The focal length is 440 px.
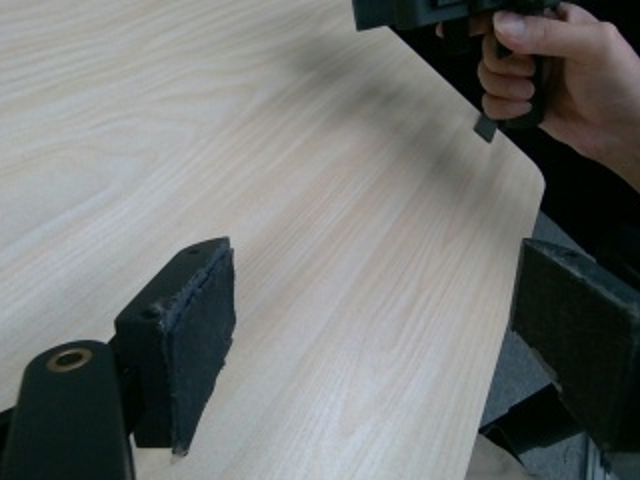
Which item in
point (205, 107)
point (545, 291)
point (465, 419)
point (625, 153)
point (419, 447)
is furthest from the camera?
point (625, 153)

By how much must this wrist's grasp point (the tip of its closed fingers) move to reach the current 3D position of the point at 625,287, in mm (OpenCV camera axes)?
(38, 1, -42)

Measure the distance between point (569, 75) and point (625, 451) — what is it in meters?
0.27

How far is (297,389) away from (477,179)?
9.84 inches

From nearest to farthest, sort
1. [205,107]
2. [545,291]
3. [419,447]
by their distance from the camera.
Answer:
[545,291] < [419,447] < [205,107]

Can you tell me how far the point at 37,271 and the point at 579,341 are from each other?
190 mm

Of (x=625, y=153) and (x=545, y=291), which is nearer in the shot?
(x=545, y=291)

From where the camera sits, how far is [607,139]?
0.950 ft

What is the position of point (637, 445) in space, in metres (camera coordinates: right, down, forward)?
(0.051, 0.033, 0.067)

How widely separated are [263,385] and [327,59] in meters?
0.26

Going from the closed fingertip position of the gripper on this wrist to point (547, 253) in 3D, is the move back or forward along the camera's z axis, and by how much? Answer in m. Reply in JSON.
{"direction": "back", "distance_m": 0.029}

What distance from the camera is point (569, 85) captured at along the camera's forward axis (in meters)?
0.28

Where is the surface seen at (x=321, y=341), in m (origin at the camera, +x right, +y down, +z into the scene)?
(0.001, 0.051, 0.220)

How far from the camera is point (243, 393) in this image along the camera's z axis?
0.19 m

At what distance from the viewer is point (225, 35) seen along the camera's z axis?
12.04 inches

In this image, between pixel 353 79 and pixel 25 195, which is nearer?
pixel 25 195

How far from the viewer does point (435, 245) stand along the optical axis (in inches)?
11.69

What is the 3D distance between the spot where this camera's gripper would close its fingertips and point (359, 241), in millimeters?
154

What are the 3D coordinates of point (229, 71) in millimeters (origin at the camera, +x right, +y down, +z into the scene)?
(-60, -112, 289)

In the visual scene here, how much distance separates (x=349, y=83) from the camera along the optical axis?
1.144ft

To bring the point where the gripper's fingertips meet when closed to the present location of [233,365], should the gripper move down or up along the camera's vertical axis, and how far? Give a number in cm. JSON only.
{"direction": "down", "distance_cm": 4.8}

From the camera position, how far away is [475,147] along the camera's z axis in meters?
0.39

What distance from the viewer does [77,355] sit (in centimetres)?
6.5

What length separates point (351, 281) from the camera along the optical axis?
24.8cm

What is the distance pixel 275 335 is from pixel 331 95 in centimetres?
19.8

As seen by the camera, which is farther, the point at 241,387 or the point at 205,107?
the point at 205,107

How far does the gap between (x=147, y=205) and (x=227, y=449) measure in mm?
118
